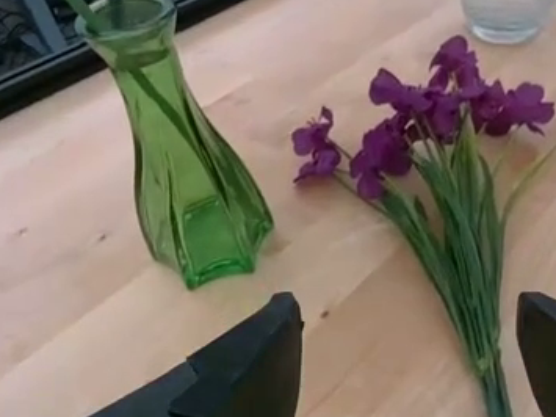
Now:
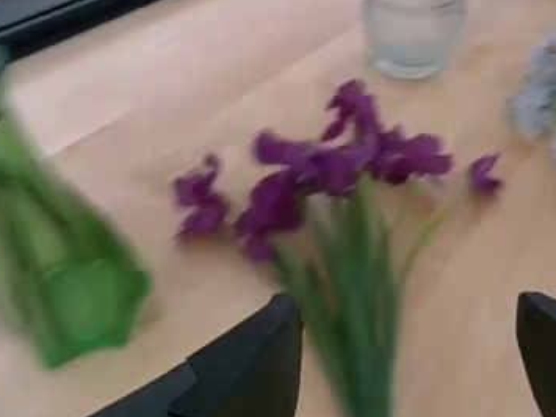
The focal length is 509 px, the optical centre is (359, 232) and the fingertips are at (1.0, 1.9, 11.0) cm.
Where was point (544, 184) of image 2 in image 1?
out of view
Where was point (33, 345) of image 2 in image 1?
[177, 270]
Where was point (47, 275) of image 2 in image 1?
[189, 213]
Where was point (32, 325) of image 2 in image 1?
[176, 253]
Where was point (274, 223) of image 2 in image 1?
[384, 166]
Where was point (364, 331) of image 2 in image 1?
[472, 257]
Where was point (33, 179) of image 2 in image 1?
[188, 114]
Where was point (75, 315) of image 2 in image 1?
[211, 247]
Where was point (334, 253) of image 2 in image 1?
[442, 189]
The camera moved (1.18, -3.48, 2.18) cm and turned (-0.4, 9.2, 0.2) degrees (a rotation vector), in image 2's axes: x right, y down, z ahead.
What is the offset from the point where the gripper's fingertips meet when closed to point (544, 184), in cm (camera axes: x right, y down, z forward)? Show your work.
Match in image 1: out of view, so can't triangulate
Depth by eye ≈ 32.3 cm
Right of the camera = (x - centre x) · depth / focal length = (544 - 359) · 32.3 / 509 = 11.7 cm
Down from the camera = (y - centre y) · depth / focal length = (184 - 232) · 32.3 / 509 = -3.0 cm
Offset = (right, down, depth) - fingertips = (11.7, -3.0, 32.3) - (1.0, 1.9, 11.0) = (10.7, -4.9, 21.3) cm
Between the fingers? no
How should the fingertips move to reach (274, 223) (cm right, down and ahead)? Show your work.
Match in image 1: (384, 166)
Lens distortion: small
With the camera's turn undone = (384, 166) rotated by (0.4, -9.2, -0.2) degrees = (302, 162)
Shift in y = 162 - 223 = -61 px
Pixels from centre = 162 - 232 = -70 px
Depth = (focal length · move down - pixels from centre · move ahead) / shift = (509 · (-3.48) - (-70) · 2.18) / (-61) = (-1771.32 - (-152.6)) / (-61) = -1618.72 / (-61) = 26.5 cm
Right of the camera = (x - centre x) · depth / focal length = (274 - 359) · 26.5 / 509 = -4.4 cm
Down from the camera = (y - centre y) · depth / focal length = (223 - 232) · 26.5 / 509 = -0.5 cm
Offset = (right, down, depth) - fingertips = (-4.4, -0.5, 26.5) - (1.0, 1.9, 11.0) = (-5.4, -2.4, 15.5) cm
Between the fingers? no
